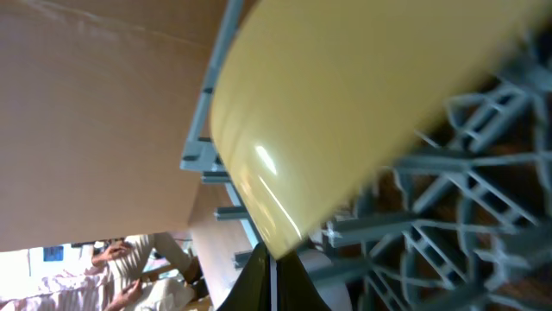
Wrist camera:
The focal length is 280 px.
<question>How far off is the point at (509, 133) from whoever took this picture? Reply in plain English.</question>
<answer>0.147 meters, roughly.</answer>
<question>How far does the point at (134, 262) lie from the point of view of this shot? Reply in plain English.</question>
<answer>1.385 meters.</answer>
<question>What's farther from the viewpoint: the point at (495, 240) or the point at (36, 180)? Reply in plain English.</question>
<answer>I'd go with the point at (36, 180).</answer>
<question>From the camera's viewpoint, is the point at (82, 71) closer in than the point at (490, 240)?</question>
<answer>no</answer>
